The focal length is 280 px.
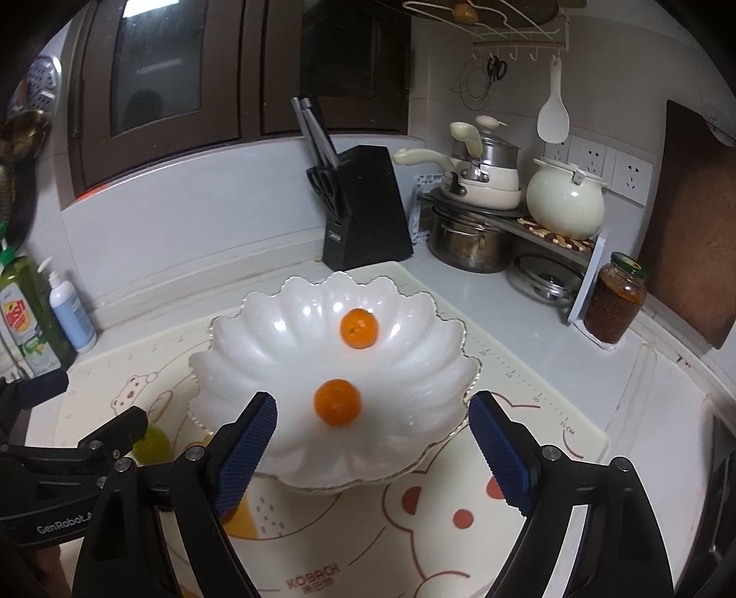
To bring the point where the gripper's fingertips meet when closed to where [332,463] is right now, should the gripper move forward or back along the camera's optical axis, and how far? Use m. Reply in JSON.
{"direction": "forward", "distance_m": 0.101}

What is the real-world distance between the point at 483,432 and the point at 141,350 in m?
0.475

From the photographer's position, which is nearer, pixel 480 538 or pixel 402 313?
pixel 480 538

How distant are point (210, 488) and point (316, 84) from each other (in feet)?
2.148

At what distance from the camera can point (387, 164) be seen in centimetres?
43.4

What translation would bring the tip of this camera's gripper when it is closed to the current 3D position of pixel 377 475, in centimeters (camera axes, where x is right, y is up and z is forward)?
(0.2, -7.2, 4.3)

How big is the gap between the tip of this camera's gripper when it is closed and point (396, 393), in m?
0.183

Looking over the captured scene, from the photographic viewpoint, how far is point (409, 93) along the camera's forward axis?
541mm

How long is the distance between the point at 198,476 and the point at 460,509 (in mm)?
228

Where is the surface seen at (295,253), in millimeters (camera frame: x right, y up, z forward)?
(-155, 127, 548)

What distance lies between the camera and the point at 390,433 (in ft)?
0.847

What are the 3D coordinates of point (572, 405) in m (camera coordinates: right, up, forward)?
(0.257, -0.114, 0.284)

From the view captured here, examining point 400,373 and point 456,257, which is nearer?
point 400,373

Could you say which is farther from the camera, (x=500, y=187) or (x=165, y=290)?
(x=500, y=187)

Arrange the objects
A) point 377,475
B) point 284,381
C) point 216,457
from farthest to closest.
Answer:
1. point 284,381
2. point 377,475
3. point 216,457

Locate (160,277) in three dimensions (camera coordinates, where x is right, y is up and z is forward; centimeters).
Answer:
(-39.4, 7.3, 41.7)

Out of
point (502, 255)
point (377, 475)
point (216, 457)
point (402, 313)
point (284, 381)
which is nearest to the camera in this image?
point (216, 457)

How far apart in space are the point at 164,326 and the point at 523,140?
2.735 feet

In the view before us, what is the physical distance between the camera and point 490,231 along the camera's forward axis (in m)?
0.494

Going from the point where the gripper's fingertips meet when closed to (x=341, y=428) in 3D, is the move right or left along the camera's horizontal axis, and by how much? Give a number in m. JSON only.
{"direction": "left", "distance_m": 0.031}

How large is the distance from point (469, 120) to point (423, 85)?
0.139m

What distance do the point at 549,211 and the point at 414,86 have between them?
1.462 feet

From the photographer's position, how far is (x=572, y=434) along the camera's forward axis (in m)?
0.250

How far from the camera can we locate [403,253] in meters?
0.565

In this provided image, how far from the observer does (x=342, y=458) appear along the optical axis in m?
0.236

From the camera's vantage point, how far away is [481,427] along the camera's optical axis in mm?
95

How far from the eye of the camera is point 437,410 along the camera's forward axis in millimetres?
259
